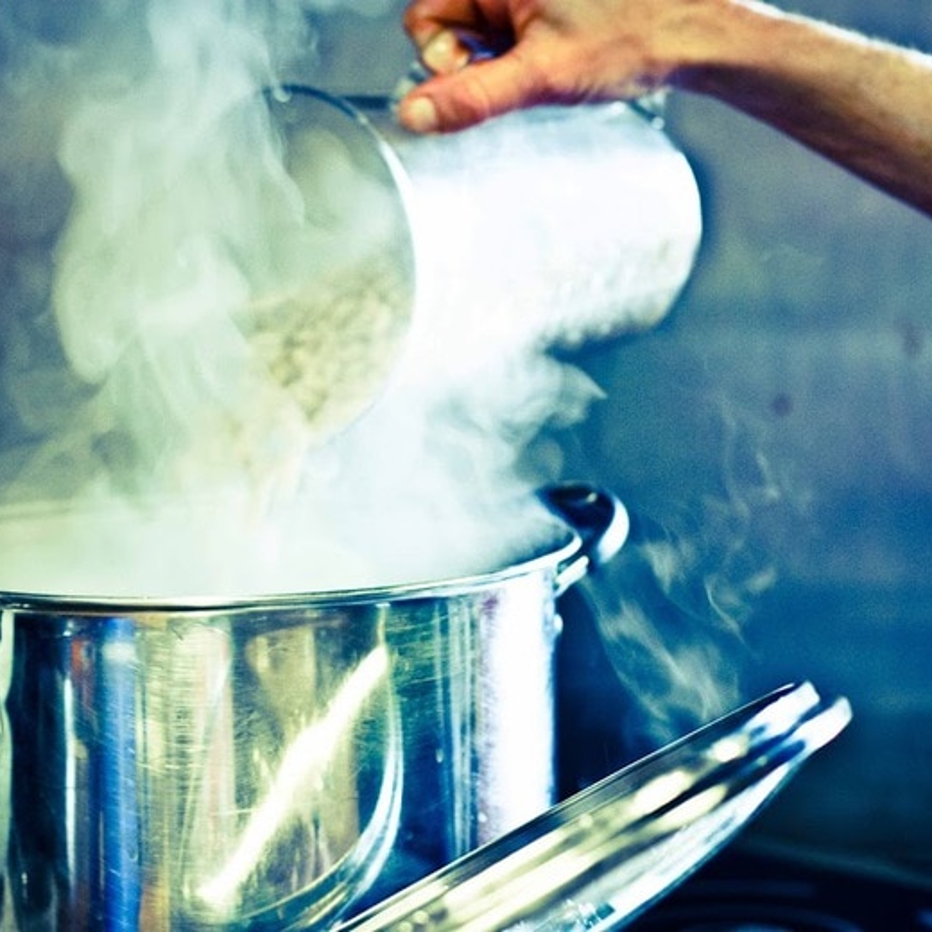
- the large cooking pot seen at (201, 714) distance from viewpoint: 76.1 centimetres.
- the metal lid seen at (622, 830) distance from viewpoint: 72.9 centimetres.
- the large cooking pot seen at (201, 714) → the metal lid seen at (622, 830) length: 16.7 centimetres.
